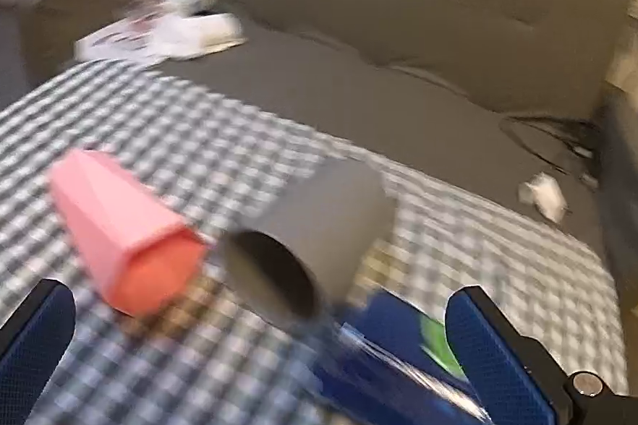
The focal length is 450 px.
the grey cup at x=320, y=232 width estimate = 6.5 cm
the blue bottle at x=396, y=384 or the grey cup at x=320, y=232 in front = the blue bottle
measured distance the grey cup at x=320, y=232 to the blue bottle at x=396, y=384 = 8.8 cm
